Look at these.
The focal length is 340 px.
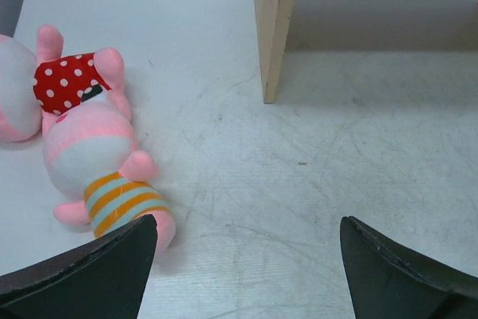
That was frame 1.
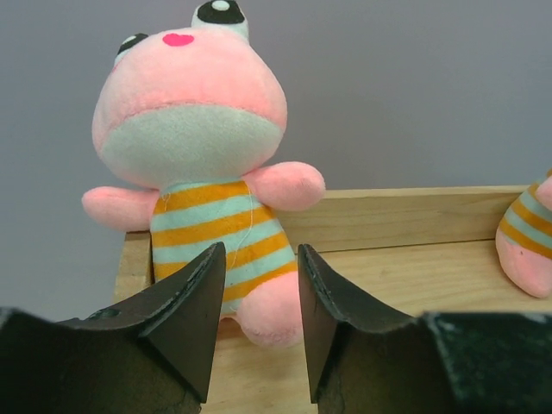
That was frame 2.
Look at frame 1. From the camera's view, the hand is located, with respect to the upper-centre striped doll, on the right.
